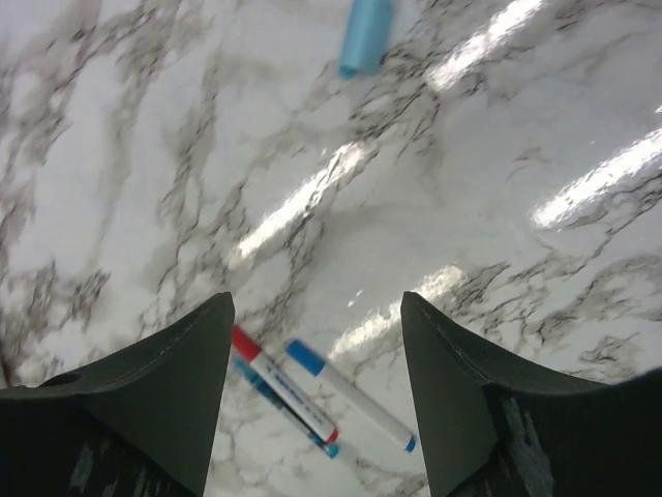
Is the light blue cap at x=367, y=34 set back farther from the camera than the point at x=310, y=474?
no

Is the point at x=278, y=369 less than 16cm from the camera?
no

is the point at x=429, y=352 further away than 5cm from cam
yes

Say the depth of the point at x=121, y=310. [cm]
34.6cm

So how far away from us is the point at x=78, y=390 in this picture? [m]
0.068m

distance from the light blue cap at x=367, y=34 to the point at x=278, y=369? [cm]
24.4cm

